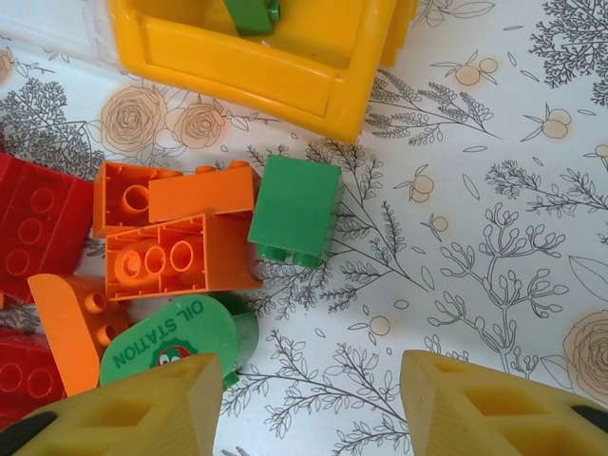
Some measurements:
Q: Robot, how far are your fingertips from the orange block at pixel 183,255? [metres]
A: 0.089
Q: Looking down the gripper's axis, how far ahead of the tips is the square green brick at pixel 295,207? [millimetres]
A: 72
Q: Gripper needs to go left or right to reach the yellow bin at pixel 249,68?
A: left
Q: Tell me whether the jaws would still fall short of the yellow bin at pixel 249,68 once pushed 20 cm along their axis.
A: no
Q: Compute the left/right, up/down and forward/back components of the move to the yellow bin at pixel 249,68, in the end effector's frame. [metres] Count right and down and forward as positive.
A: (-0.025, -0.067, 0.100)
